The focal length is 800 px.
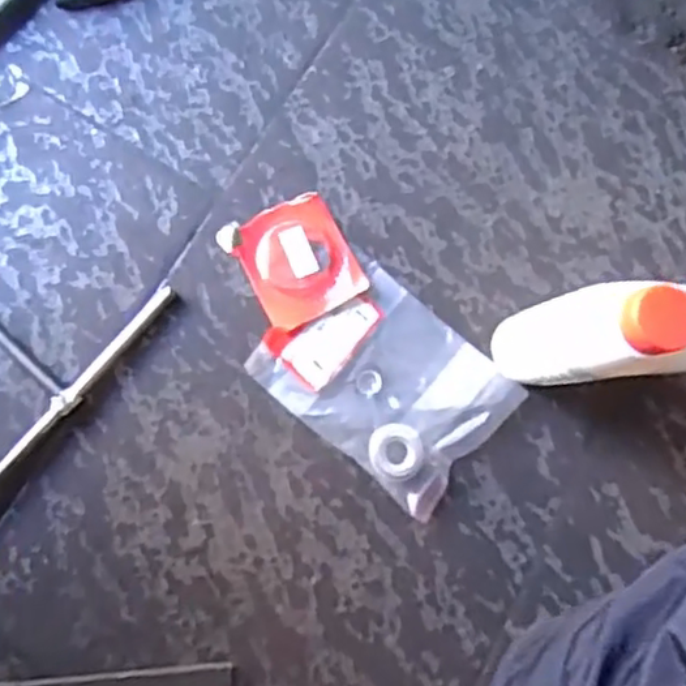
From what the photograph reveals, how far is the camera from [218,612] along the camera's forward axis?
531mm

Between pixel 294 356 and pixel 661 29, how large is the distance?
0.372 metres

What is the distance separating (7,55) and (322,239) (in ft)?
0.898

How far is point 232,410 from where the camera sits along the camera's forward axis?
0.540 m

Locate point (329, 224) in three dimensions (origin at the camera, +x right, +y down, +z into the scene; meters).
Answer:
(-0.010, -0.085, 0.549)

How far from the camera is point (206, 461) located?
53.9cm

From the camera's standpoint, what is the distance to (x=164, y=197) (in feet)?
1.807

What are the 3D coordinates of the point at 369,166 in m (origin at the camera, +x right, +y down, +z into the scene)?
(0.019, -0.130, 0.564)

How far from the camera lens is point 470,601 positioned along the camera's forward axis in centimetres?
54.3

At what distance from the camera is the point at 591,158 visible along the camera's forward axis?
57.5 centimetres

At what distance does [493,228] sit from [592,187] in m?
0.079

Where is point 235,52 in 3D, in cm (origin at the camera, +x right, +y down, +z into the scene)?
(-8.1, -21.8, 56.3)

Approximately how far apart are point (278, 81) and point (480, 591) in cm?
36.5

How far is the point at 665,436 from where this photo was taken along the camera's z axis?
0.559 metres

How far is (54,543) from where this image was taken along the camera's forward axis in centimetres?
52.7

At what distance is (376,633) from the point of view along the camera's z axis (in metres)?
0.536

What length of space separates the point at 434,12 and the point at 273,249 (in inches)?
8.71

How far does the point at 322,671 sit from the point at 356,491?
10.3 centimetres
